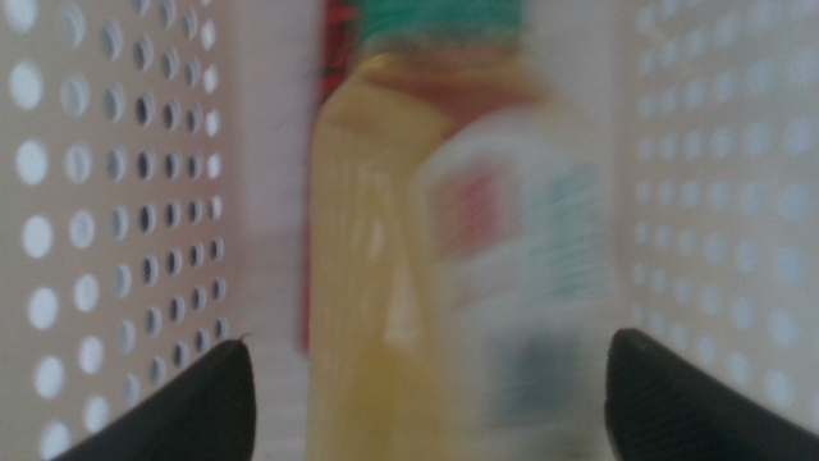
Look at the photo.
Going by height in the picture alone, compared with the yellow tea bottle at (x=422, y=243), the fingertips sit lower.
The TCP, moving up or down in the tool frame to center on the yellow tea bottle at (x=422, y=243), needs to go 2 cm up.
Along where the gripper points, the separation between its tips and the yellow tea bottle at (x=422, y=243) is 3 cm.
